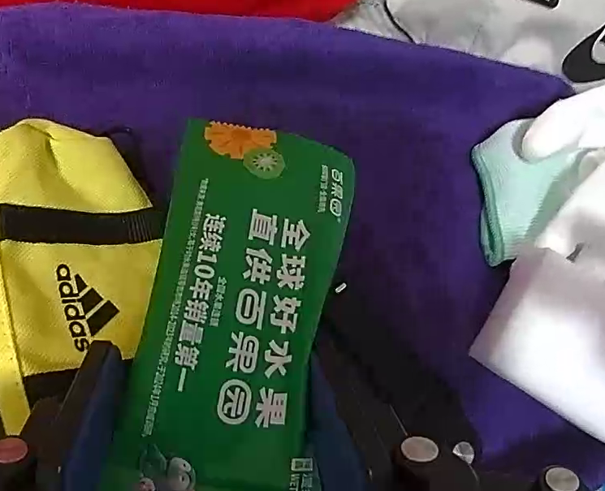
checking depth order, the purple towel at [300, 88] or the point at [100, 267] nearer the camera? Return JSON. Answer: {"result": "point at [100, 267]"}
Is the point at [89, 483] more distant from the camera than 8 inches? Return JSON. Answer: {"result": false}
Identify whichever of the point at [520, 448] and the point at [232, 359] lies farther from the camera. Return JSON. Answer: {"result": "point at [520, 448]"}
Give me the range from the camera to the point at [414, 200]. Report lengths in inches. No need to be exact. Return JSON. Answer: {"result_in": 9}
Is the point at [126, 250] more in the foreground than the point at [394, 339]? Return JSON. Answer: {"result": true}
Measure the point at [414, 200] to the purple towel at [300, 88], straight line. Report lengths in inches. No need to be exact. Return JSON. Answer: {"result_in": 3}
